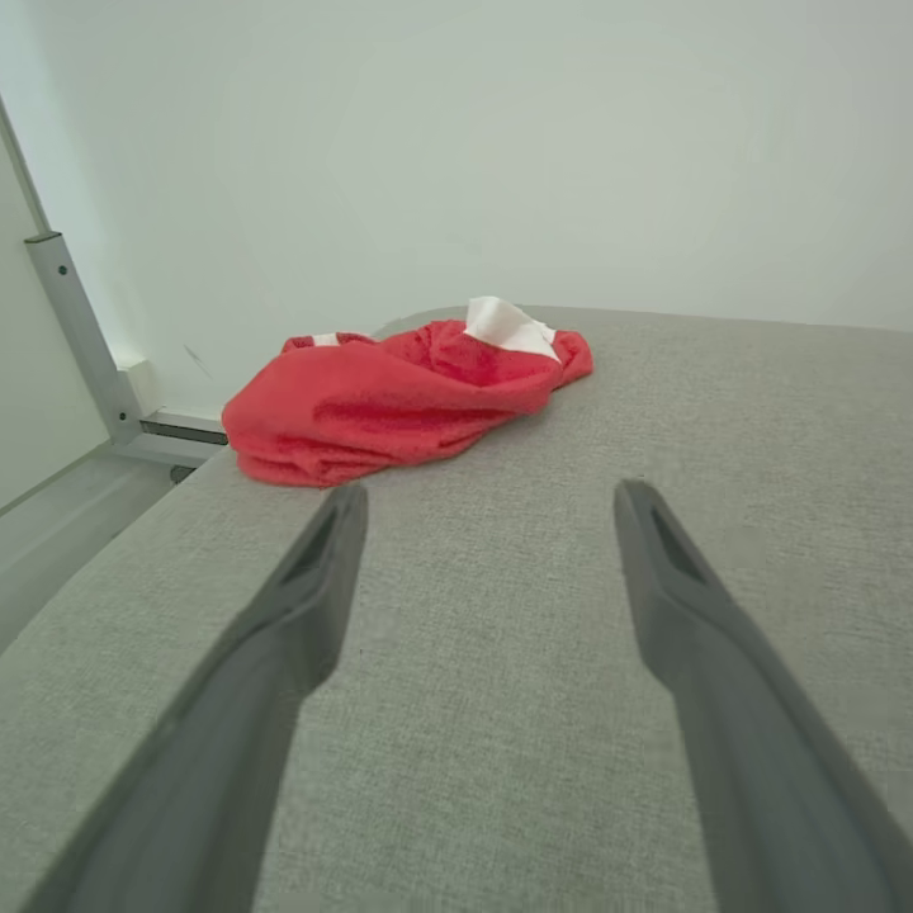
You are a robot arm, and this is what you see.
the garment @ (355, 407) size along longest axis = 22.6 cm
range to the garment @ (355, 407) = 30.9 cm
